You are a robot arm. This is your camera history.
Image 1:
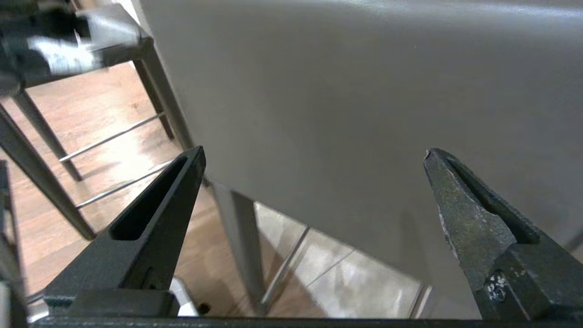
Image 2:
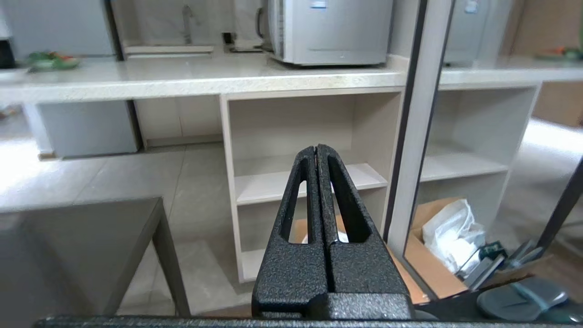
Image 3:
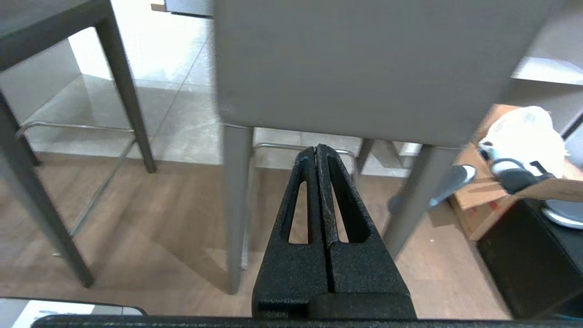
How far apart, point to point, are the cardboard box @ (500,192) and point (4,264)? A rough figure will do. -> 135 centimeters
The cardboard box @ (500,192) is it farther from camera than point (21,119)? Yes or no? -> no
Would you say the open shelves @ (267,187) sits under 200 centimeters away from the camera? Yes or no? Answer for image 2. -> yes
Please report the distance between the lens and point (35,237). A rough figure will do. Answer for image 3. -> 80 centimeters
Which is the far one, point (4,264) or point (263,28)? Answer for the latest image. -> point (4,264)
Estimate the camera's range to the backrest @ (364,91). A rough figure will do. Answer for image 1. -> 19 centimeters
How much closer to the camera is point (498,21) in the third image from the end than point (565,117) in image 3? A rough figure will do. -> 92 centimeters
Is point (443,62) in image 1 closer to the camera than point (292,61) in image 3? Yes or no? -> yes
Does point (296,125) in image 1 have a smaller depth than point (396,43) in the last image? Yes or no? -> yes
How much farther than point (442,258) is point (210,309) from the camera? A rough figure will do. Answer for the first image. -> 54 centimeters
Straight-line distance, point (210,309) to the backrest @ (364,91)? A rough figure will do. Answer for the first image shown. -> 79 centimeters
